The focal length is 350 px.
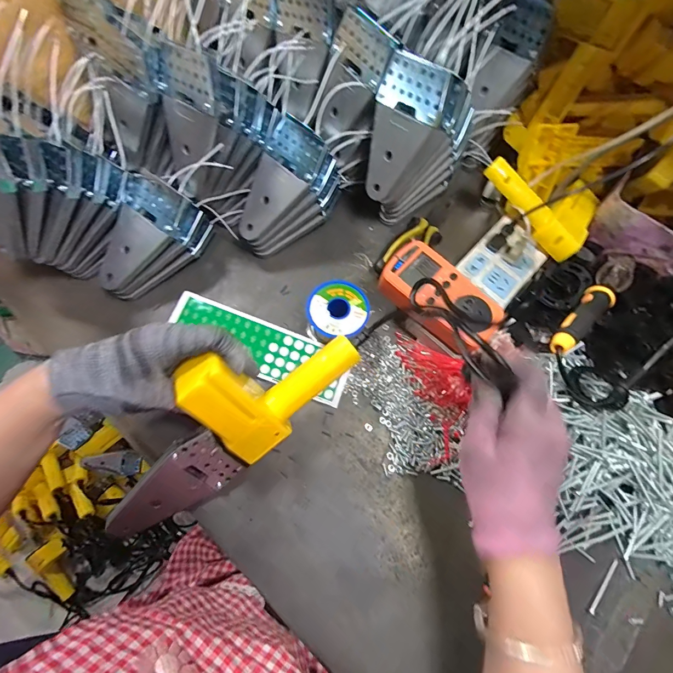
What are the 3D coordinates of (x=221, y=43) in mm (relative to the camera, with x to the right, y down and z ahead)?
(-125, -317, 383)

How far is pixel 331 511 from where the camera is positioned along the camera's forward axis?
1.185 feet

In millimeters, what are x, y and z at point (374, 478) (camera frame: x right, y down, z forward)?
(39, 149, 373)

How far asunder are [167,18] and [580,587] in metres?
0.679

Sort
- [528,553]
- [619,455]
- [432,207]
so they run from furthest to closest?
[432,207] → [619,455] → [528,553]

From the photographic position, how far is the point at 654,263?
44.1 cm

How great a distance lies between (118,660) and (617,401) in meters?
0.476

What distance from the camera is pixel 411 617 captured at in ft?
1.091

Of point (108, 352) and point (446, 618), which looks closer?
point (108, 352)

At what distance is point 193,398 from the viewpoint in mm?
279

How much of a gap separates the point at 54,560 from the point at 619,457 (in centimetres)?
128.9

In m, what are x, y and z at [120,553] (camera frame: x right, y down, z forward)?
(-0.620, 0.622, 1.017)

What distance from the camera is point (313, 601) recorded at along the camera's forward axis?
0.335 m

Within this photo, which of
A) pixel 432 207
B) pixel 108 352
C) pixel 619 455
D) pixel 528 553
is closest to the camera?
pixel 528 553

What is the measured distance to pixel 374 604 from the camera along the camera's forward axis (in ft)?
1.103

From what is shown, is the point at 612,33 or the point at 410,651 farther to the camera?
the point at 612,33

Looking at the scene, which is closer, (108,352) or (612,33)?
(108,352)

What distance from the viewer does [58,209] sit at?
0.361 metres

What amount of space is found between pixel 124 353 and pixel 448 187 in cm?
45.9

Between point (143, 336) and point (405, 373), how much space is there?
0.878 ft

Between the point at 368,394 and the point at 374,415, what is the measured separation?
24mm

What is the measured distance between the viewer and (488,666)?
25.6 centimetres

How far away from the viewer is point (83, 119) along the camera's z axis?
404 millimetres
